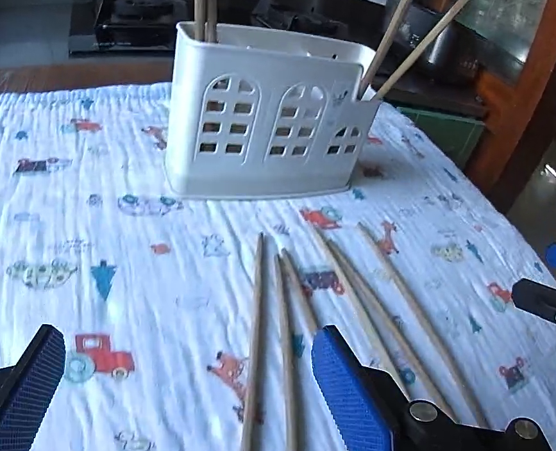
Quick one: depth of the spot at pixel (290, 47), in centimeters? The distance from the camera to the spot at pixel (290, 47) is 34.1 centimeters.
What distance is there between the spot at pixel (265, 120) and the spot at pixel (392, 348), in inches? The Euclidean distance from the spot at pixel (265, 120) to the spot at pixel (392, 348) measures 8.0 inches.
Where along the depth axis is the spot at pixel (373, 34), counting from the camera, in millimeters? The spot at pixel (373, 34) appears at a camera distance of 1273 millimeters.
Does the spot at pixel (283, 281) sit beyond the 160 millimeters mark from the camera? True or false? true
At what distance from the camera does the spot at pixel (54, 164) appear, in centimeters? Measured from the camera, the spot at pixel (54, 164) is 33.1 centimeters away.
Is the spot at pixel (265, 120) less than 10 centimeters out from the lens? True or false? false
